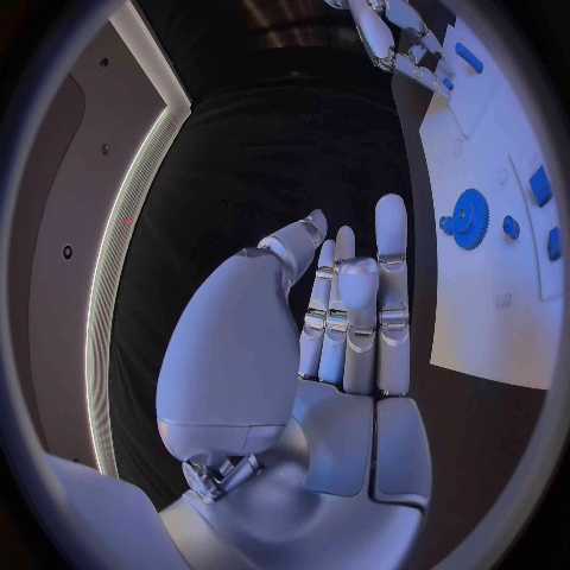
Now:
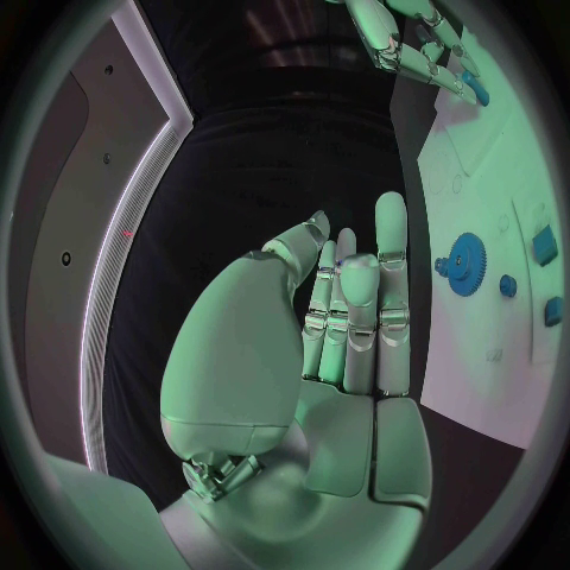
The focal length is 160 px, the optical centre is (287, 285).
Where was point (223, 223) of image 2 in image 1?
[225, 203]
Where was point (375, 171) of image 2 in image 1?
[377, 148]
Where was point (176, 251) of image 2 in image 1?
[178, 234]
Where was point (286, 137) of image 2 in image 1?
[287, 116]
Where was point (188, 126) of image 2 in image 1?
[185, 111]
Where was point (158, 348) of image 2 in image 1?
[163, 332]
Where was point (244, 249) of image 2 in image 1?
[246, 227]
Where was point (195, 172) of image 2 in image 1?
[194, 156]
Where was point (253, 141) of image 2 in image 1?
[253, 122]
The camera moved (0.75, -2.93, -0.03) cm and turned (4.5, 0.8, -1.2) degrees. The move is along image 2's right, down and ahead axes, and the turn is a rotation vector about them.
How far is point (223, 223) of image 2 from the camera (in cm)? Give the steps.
In image 1: (225, 203)
Lens distortion: too large to triangulate
Depth ≈ 76.6 cm
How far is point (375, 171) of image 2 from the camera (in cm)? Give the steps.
In image 1: (377, 148)
Lens distortion: too large to triangulate
Depth ≈ 66.4 cm
